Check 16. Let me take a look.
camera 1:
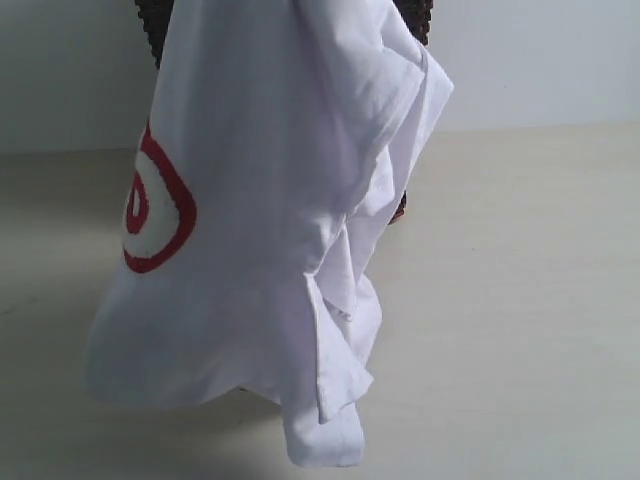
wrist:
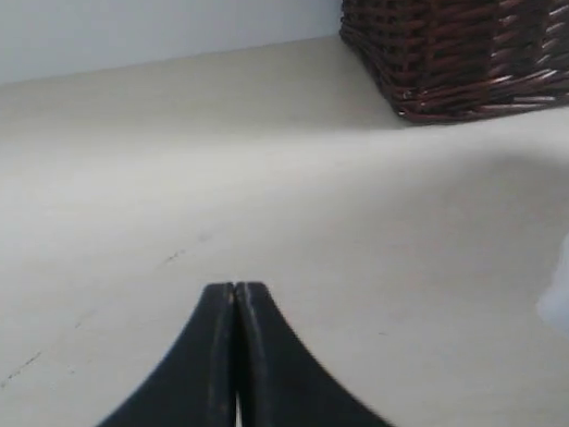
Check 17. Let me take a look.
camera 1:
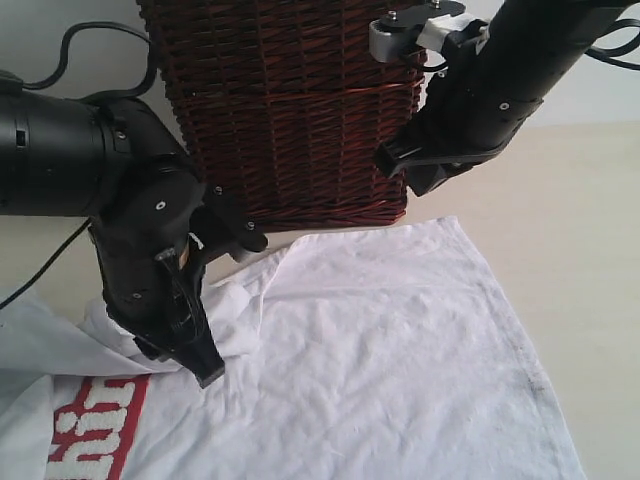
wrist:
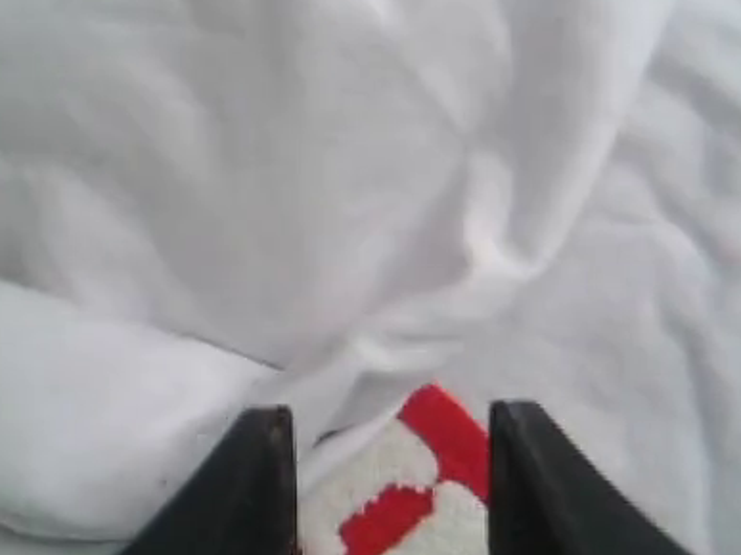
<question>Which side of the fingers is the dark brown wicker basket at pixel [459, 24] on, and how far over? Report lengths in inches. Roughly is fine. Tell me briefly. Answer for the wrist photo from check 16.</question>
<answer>Should be 7 inches to the right.</answer>
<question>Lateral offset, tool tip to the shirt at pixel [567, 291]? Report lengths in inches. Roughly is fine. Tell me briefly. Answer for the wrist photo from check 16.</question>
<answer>Probably 8 inches to the right.</answer>
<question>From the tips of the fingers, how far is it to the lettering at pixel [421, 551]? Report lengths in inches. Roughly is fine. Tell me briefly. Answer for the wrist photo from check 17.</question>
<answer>roughly 4 inches</answer>
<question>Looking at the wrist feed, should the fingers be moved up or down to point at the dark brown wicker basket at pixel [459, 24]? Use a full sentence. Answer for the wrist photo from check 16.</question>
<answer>It has to go up to point at the dark brown wicker basket at pixel [459, 24].</answer>
